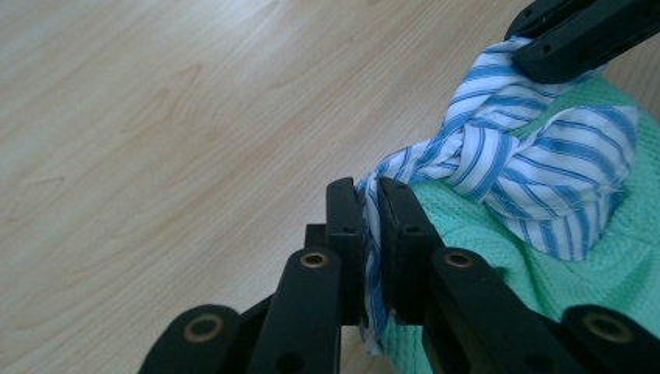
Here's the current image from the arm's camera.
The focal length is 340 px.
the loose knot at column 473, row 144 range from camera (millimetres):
96
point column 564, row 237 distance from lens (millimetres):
105
